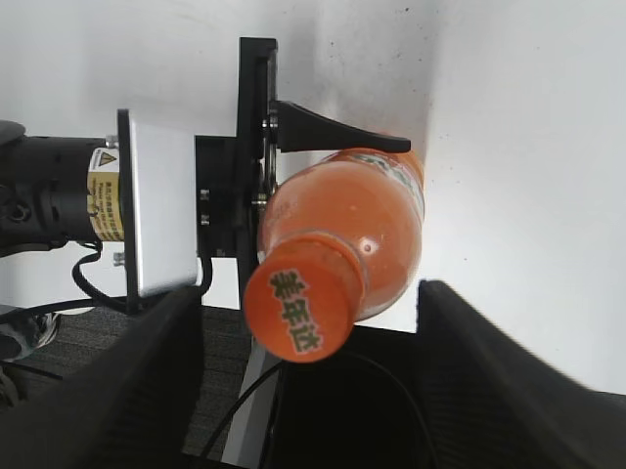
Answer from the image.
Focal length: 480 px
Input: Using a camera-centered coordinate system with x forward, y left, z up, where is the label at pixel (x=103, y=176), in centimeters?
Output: (24.7, 10.9, 2.1)
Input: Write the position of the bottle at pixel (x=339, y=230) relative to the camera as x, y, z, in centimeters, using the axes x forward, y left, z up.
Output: (14.9, -0.8, -0.4)
